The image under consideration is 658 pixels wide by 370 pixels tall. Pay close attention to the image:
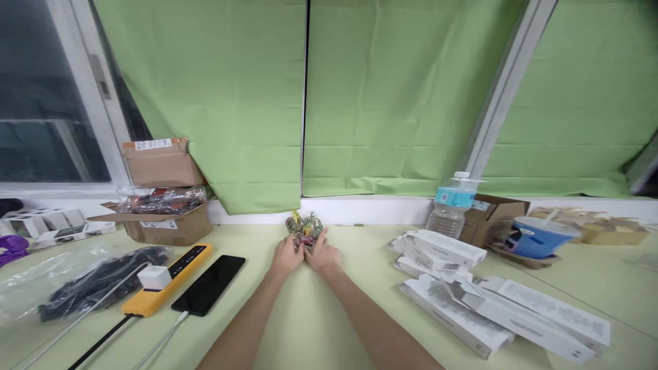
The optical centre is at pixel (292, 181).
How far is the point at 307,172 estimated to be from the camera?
2.302ft

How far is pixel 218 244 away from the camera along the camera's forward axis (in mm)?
542

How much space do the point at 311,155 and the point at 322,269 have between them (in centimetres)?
50.6

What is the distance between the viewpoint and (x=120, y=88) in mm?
563

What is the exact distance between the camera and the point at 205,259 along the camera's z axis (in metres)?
0.444

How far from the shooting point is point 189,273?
0.395 m

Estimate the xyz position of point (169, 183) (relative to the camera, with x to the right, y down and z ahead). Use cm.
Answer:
(-42.9, 1.0, 56.1)

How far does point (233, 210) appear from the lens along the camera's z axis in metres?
0.627

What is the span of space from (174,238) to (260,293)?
387 mm

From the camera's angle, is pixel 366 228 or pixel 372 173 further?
pixel 372 173

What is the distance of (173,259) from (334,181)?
2.187 feet

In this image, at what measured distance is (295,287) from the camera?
0.366 metres

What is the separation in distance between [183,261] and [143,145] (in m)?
0.510

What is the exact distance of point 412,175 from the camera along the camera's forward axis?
731mm

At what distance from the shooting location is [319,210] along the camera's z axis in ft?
2.138

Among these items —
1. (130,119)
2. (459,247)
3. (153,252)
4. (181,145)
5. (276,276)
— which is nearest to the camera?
(276,276)

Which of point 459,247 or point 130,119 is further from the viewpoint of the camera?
point 130,119

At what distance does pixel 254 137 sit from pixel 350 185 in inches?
19.27

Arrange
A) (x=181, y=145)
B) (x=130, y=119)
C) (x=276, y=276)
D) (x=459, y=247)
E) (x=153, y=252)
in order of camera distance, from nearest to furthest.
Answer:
(x=276, y=276), (x=459, y=247), (x=153, y=252), (x=181, y=145), (x=130, y=119)

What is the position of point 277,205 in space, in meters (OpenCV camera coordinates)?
(-0.058, 0.125, 0.630)

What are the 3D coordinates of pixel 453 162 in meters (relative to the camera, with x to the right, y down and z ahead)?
(0.708, -0.112, 0.708)

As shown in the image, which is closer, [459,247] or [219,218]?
[459,247]

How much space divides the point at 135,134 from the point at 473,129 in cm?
133.6
